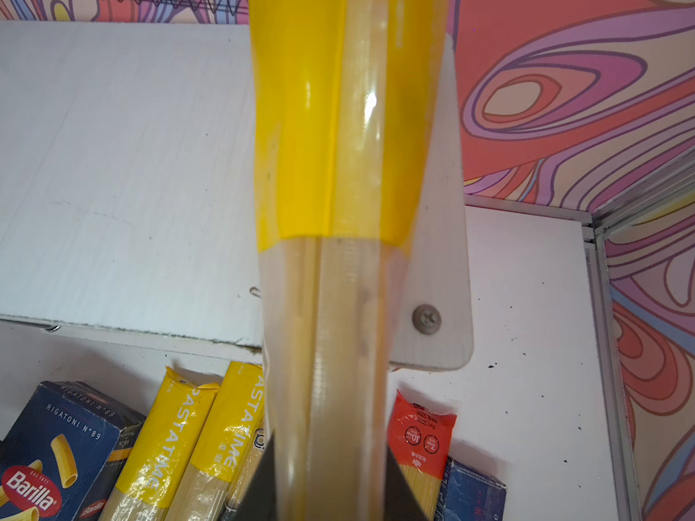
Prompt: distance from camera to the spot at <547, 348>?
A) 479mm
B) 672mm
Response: A

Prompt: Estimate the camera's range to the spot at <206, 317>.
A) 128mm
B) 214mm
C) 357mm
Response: A

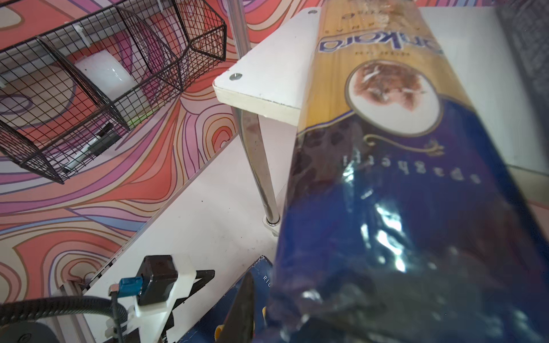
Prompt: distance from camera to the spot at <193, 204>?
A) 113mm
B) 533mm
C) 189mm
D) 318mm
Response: B

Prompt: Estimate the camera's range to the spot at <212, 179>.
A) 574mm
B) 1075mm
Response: A

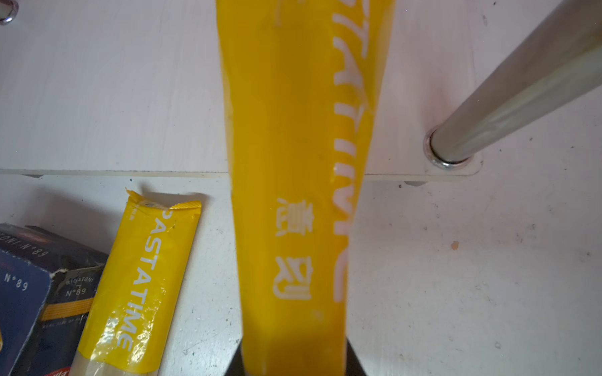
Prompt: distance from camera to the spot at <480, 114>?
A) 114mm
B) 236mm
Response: A

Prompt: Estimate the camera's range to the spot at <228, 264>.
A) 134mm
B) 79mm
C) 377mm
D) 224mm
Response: D

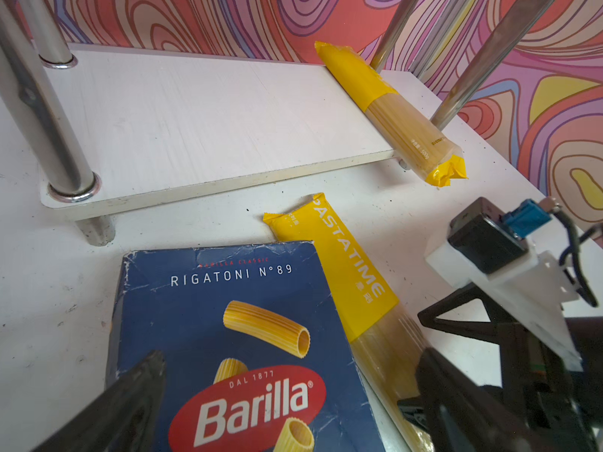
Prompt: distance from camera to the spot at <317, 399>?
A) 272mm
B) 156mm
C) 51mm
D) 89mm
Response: B

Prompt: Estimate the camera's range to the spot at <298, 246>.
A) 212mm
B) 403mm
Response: A

